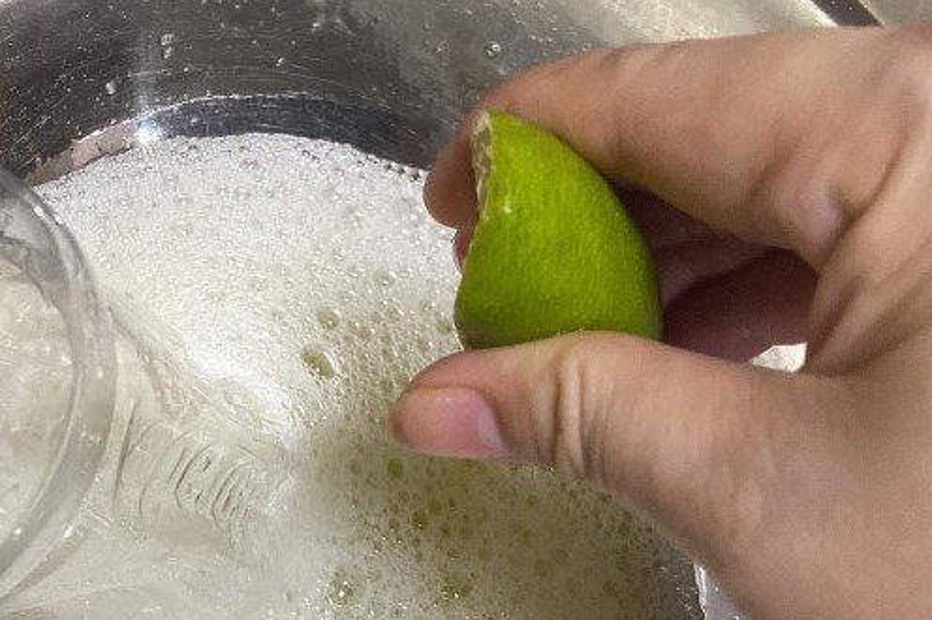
Input: From where this photo was taken, how far away is the green lime half? Use cm.
Output: From the viewpoint of this photo, the green lime half is 27.5 centimeters away.
Input: What's the range from the camera to the spot at pixel (237, 117)? Use cm.
Output: The z-distance from the camera to the spot at pixel (237, 117) is 40.1 centimeters.
Input: Estimate how far from the lens the spot at pixel (322, 423) is. Use cm.
Output: The camera is separated from the spot at pixel (322, 423) by 36.2 centimeters.
Input: Compute the depth of the spot at pixel (235, 438) in camera coordinates. Use cm.
Output: The range from the camera to the spot at pixel (235, 438) is 35.3 centimeters.
